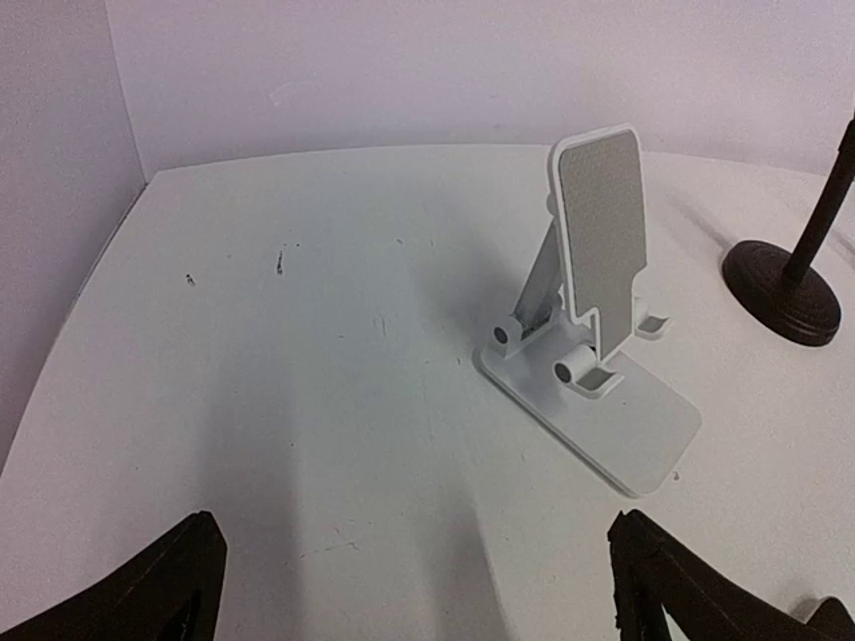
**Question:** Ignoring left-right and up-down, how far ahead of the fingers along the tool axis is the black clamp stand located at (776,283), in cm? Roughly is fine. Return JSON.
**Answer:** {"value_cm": 19}

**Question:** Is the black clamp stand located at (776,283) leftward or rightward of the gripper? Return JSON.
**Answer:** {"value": "right"}

